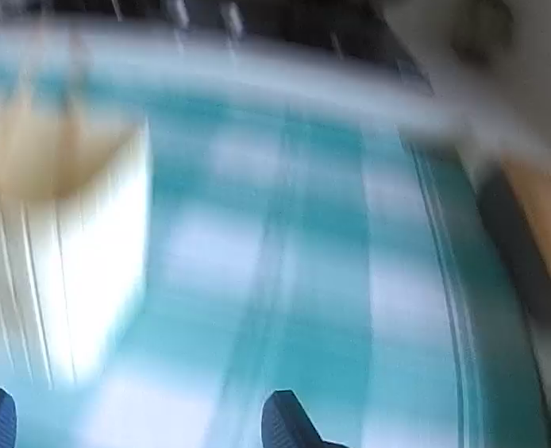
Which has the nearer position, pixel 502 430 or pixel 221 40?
pixel 502 430

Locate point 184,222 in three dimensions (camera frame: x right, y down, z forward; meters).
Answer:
(-0.084, -0.002, 0.445)

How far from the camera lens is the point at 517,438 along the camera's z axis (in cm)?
33.3

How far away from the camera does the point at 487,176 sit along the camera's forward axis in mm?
565

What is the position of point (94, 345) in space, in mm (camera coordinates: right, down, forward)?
(-116, 79, 295)

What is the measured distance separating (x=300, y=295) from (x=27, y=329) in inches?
8.69

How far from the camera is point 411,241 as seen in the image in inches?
19.64

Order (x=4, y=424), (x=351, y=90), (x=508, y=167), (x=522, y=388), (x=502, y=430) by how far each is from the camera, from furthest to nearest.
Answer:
(x=351, y=90), (x=508, y=167), (x=522, y=388), (x=502, y=430), (x=4, y=424)

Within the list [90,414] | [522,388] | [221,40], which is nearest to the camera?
[90,414]

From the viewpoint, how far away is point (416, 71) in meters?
0.815

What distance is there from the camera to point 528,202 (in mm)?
486

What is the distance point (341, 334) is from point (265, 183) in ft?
0.667

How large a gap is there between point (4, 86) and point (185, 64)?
0.261 meters

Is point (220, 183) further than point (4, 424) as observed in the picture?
Yes

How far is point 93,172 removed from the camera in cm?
32.1

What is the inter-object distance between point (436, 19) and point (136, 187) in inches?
42.87

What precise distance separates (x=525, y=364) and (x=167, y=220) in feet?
1.188

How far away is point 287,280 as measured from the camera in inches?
16.22

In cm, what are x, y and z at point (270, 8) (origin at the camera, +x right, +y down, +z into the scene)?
(1.2, -45.7, 97.6)

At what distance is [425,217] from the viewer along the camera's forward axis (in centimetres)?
54.5

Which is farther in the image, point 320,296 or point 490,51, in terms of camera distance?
point 490,51

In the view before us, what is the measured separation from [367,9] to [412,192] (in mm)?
416

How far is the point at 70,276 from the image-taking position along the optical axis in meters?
0.239
